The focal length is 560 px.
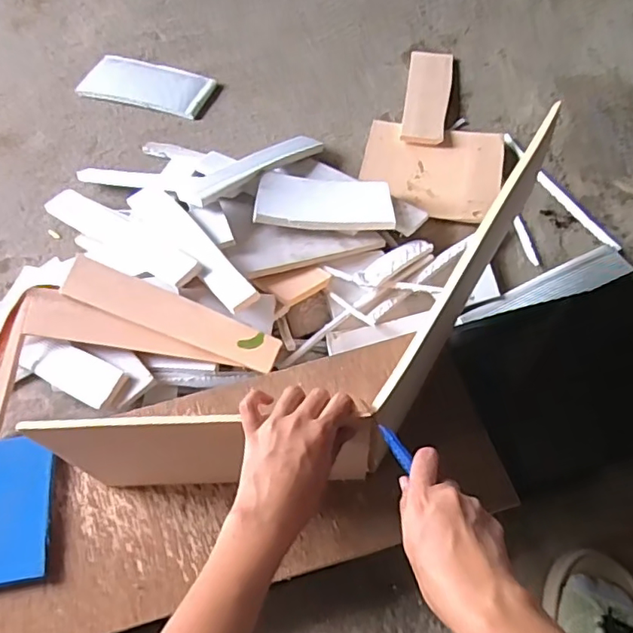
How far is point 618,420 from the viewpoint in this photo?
0.685 meters

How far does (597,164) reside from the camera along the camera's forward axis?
0.939 metres

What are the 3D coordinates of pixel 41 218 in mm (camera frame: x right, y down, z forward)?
(-445, -158, 909)

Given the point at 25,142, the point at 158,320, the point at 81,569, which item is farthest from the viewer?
the point at 25,142

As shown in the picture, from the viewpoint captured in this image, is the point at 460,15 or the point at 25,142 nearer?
the point at 25,142

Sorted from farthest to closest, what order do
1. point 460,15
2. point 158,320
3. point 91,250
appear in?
point 460,15 > point 91,250 > point 158,320

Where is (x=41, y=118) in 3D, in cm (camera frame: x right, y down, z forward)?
(-50.9, -36.6, 104.1)

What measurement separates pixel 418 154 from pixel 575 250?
295mm

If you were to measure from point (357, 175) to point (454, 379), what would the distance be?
42.1 centimetres

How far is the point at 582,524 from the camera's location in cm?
63.7

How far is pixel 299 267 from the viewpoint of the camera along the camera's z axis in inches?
30.72

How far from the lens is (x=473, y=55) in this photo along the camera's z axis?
1121mm

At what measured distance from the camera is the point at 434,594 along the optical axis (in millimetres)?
357

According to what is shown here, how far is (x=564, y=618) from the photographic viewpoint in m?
0.554

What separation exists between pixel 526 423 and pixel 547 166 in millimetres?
484

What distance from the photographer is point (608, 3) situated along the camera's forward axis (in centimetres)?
119.3

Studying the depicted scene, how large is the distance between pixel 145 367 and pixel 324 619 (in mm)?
358

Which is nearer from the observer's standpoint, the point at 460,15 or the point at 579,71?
the point at 579,71

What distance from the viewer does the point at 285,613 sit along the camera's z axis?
0.604 metres

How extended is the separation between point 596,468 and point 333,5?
1.065 metres

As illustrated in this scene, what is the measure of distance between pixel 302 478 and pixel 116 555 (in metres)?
0.293

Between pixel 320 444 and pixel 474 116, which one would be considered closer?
pixel 320 444

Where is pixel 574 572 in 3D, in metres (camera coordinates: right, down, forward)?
(0.266, 0.263, 0.580)
